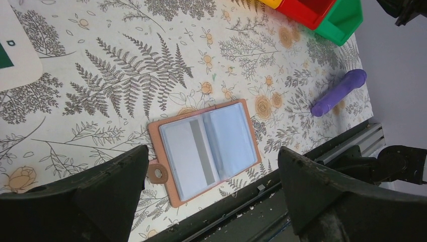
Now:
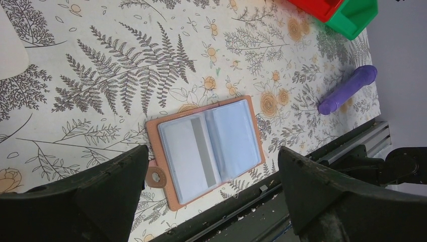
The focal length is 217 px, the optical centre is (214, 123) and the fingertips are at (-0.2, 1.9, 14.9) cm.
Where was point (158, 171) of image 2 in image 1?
[161, 167]
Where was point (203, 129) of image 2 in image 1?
[201, 130]
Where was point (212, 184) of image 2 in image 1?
[211, 182]
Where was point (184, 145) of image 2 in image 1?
[184, 146]
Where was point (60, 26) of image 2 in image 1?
[70, 39]
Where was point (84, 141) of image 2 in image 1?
[92, 142]
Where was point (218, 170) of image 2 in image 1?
[216, 169]
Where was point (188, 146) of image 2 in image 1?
[187, 146]
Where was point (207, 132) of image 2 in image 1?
[205, 133]
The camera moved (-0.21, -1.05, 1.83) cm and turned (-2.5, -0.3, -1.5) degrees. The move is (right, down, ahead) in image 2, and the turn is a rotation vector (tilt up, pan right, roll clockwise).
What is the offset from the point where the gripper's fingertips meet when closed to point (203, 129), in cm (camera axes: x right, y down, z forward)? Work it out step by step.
In image 1: (201, 130)
Lens distortion: small
Without the rotation = (201, 130) rotated by (2.5, 0.3, 1.5) degrees = (202, 120)
Shift in y = 120 - 129 = -9 px, too small to triangulate
Depth by eye ≈ 26.5 cm
Right of the camera = (x - centre x) × depth / focal length = (203 - 214) × 26.5 / 217 = -1.3 cm
Down from the camera = (y - centre y) × depth / focal length = (129 - 123) × 26.5 / 217 = 0.7 cm
From the fingertips = (right, down, depth) - fingertips = (-1.3, 0.7, 26.5) - (-0.2, 1.9, 14.9) = (-1.1, -1.2, 11.6) cm
Is that point where the fingertips would close? no
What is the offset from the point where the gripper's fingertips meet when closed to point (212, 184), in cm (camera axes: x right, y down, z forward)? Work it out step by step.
In image 1: (211, 182)
Lens distortion: small
Without the rotation = (211, 182) rotated by (2.5, 0.3, 1.5) degrees = (211, 172)
Shift in y = 172 - 184 = -12 px
Pixels from centre = 172 - 123 = 49 px
Depth = (focal length × move down - pixels from centre × move ahead) / shift = (217 × (-1.05) - 49 × 1.83) / (-12) = (-227.85 - 89.67) / (-12) = -317.52 / (-12) = 26.5 cm
Right of the camera = (x - centre x) × depth / focal length = (212 - 214) × 26.5 / 217 = -0.2 cm
Down from the camera = (y - centre y) × depth / focal length = (184 - 123) × 26.5 / 217 = 7.4 cm
From the fingertips = (right, down, depth) - fingertips = (-0.2, 7.4, 26.5) - (-0.2, 1.9, 14.9) = (0.0, 5.5, 11.6) cm
Is that point where the fingertips would close? no
